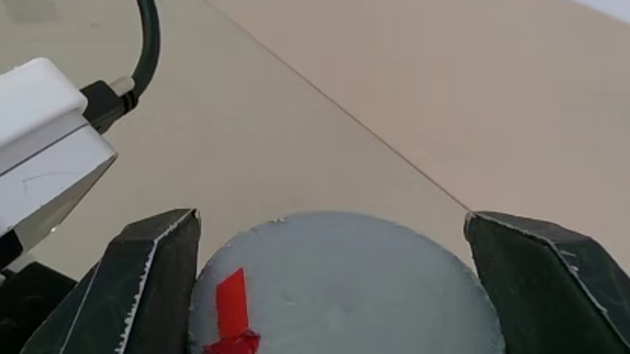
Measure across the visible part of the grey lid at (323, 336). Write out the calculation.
Real span ~ 4.4 cm
Opposite edges: (189, 329), (504, 346)
Span in the image = sqrt((504 - 189)**2 + (346 - 329)**2) = 315 px
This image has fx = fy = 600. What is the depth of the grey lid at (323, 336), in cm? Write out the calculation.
Depth = focal length * real span / span in the image = 600 * 4.4 / 315 = 8.4 cm
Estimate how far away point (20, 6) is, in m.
0.54
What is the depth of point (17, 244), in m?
0.11
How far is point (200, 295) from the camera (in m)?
0.09
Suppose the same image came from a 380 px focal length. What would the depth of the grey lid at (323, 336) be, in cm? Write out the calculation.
Depth = focal length * real span / span in the image = 380 * 4.4 / 315 = 5.3 cm
